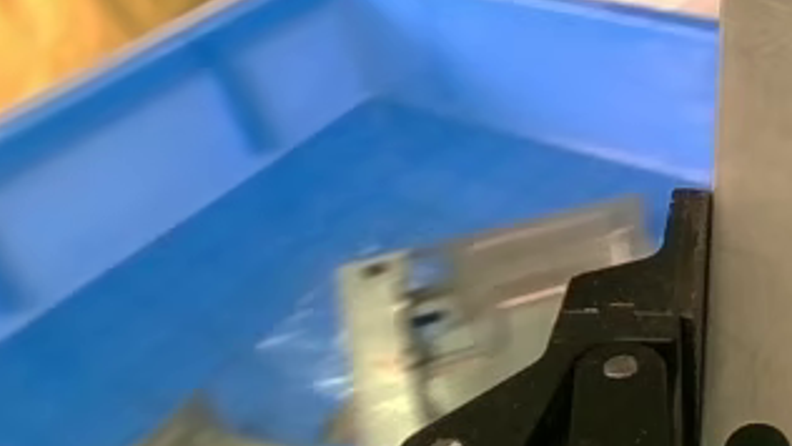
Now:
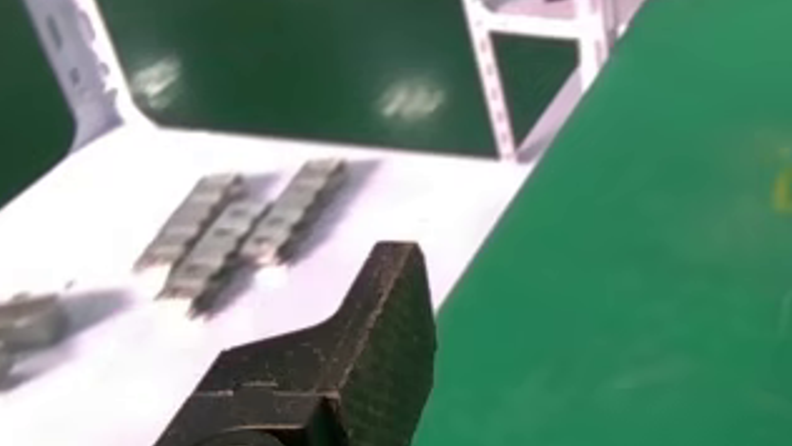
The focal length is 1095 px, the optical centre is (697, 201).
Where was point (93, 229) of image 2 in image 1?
hidden
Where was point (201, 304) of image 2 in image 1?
out of view
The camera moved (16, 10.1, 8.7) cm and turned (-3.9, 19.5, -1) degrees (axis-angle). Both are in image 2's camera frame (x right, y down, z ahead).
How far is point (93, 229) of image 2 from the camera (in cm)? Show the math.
Same point in image 1: hidden, so can't triangulate
Depth by eye ≈ 82.3 cm
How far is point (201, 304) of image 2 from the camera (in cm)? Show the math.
Same point in image 1: out of view, so can't triangulate
Depth by eye ≈ 74.4 cm
